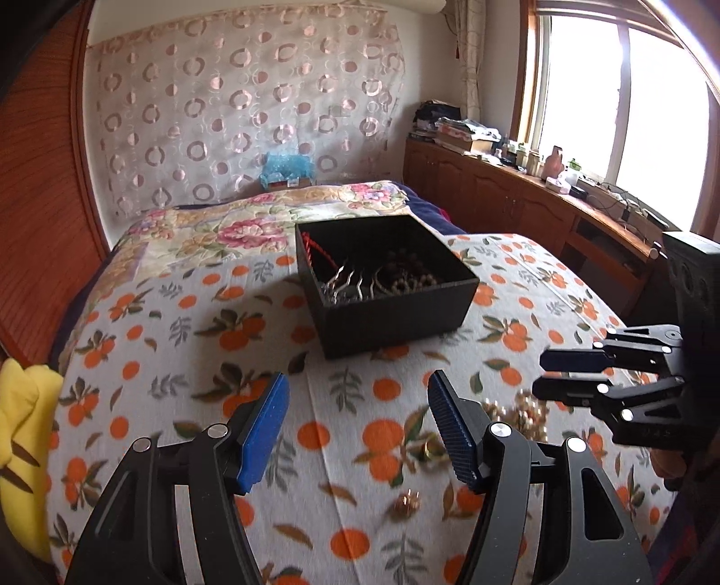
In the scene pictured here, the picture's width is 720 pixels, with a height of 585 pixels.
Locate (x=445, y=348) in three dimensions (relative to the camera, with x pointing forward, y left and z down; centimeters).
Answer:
(22.5, -7.2, 3.6)

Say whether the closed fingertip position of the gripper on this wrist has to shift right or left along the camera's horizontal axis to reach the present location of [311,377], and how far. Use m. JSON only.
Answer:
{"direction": "left", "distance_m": 0.035}

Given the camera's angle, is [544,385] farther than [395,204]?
No

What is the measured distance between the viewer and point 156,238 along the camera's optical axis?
2.915 feet

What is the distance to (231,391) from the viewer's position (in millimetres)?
179

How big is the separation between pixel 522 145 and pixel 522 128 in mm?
167

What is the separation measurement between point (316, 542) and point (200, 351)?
0.171 m

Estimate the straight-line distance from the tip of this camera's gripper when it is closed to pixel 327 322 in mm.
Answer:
56

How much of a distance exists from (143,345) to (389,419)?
22.4 centimetres

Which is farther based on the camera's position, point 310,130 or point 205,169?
point 310,130

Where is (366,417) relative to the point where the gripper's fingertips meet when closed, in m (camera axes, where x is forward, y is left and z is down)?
(0.044, -0.005, 0.040)

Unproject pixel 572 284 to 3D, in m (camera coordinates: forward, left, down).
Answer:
(0.326, -0.321, -0.032)

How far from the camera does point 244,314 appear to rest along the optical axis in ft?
0.784

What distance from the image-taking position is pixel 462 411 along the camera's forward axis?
0.084m

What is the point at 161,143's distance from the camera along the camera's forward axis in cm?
126.5

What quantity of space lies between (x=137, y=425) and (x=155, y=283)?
0.185 meters

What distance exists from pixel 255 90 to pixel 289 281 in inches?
73.63

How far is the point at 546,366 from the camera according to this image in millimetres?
171

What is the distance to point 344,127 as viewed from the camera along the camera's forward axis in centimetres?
173.1

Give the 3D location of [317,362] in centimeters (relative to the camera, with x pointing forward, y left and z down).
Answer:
(20.7, 3.2, 4.3)

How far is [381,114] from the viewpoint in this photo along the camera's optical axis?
1732 millimetres

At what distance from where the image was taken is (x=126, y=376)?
0.558 ft

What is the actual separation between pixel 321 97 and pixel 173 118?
1.040 meters

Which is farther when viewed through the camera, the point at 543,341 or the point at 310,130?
the point at 310,130

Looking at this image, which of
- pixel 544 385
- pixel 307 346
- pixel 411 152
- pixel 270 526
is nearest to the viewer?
pixel 270 526

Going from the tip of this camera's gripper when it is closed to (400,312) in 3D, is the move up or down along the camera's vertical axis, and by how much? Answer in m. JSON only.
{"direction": "up", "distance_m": 0.030}

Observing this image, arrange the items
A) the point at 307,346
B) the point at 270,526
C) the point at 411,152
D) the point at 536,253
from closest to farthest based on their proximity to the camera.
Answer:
the point at 270,526 → the point at 307,346 → the point at 536,253 → the point at 411,152
